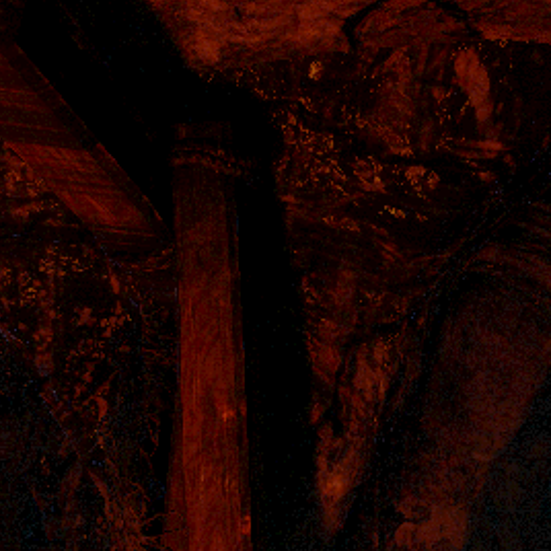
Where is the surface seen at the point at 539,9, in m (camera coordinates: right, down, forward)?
(0.62, -0.62, 1.49)

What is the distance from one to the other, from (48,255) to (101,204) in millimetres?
811

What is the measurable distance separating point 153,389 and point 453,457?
1374mm

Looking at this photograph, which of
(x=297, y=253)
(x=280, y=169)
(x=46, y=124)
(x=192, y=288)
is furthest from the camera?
(x=297, y=253)

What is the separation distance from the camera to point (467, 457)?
9.25 feet

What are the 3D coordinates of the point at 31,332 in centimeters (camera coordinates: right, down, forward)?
(-81, 19, 231)

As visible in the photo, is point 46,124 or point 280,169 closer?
point 46,124

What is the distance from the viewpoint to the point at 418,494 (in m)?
2.85

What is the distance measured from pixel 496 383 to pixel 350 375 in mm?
872

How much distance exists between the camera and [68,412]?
7.97ft

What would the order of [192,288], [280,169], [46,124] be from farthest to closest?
[280,169] > [192,288] > [46,124]

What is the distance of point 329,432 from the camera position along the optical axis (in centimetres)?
230

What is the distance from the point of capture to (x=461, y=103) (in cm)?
166

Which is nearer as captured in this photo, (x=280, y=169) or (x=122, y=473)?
(x=280, y=169)

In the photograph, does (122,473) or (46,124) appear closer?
(46,124)

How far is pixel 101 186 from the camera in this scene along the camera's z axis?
1411 millimetres

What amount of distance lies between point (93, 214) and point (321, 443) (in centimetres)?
121

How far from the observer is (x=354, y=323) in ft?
7.12

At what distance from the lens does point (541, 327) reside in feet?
8.54

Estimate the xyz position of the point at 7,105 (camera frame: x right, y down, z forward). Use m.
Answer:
(-0.46, -0.30, 1.19)

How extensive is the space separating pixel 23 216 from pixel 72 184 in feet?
2.51

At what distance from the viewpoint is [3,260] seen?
2.19 meters

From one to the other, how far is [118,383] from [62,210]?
629 millimetres
